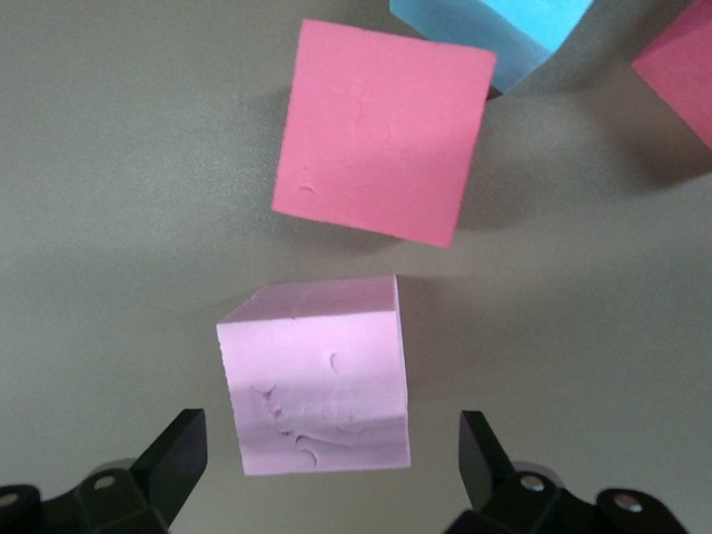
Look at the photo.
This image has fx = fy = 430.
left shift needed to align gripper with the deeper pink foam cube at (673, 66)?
No
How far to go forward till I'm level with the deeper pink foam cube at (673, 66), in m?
0.005 meters or so.
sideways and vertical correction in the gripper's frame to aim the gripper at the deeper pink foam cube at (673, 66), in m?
It's 0.126 meters to the right and 0.138 meters up in the gripper's frame.
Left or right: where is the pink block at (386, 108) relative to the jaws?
I'd say right.
